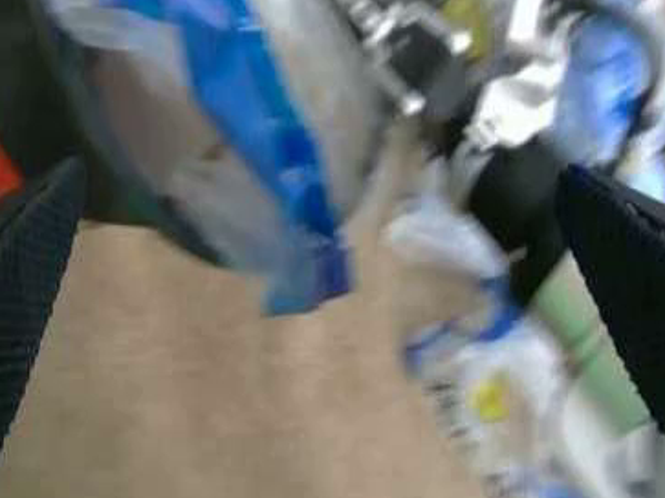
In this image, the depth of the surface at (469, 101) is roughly 31.3 centimetres.
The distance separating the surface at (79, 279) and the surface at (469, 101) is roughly 39.4 centimetres.
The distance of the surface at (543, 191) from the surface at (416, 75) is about 7.7 centimetres.
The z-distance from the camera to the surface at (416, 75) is 31.2 centimetres.
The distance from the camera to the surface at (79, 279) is 54.3 centimetres.
